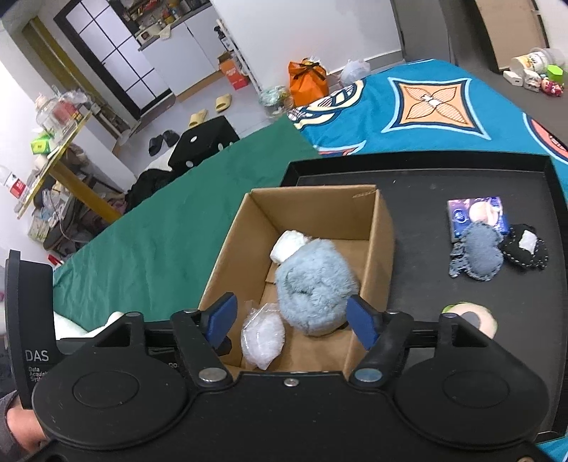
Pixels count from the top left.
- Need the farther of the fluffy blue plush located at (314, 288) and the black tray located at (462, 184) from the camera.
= black tray
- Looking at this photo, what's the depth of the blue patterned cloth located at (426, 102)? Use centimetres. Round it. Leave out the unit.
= 40
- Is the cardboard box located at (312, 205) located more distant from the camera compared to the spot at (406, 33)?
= No
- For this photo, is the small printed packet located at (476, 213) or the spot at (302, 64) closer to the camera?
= small printed packet located at (476, 213)
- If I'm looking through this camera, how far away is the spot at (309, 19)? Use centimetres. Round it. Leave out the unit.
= 104
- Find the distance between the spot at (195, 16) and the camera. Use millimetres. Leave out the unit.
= 1608
